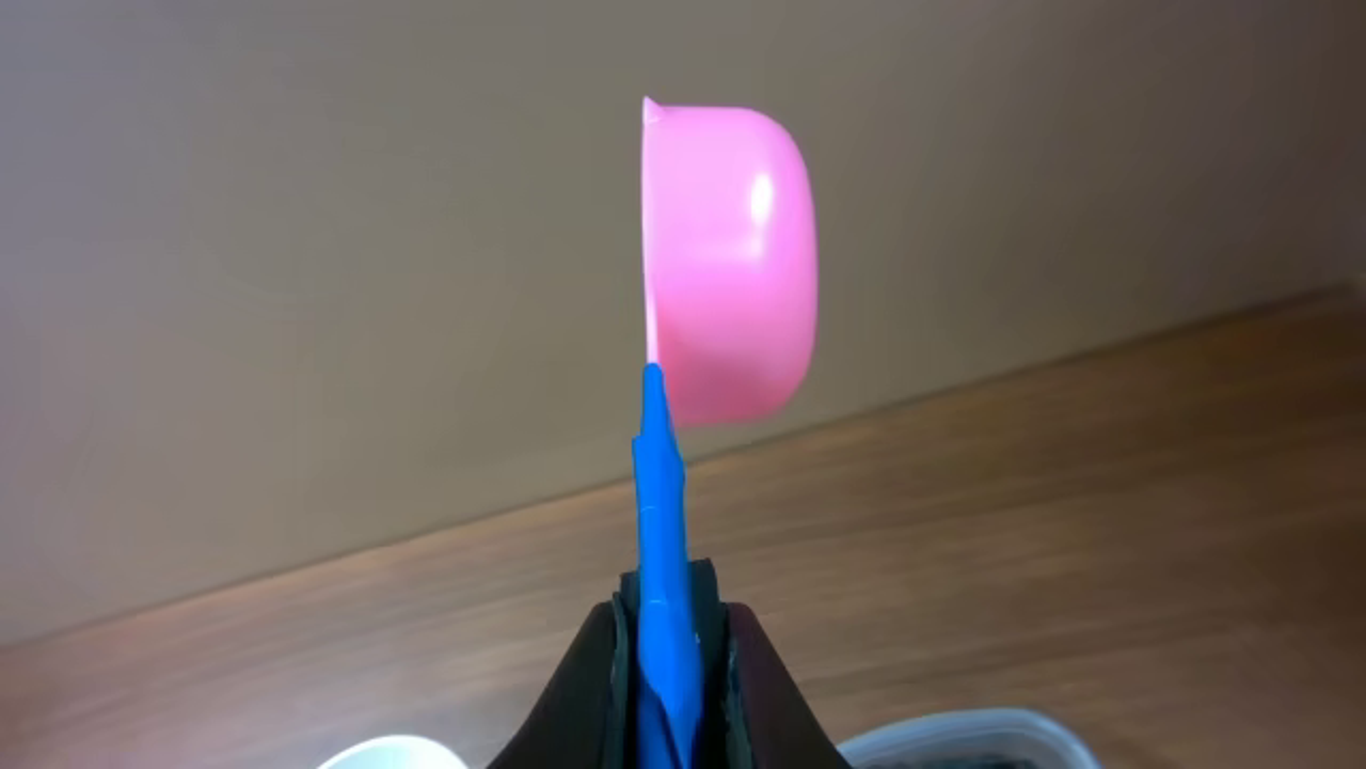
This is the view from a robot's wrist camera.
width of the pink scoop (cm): 3.4
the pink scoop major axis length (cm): 6.5
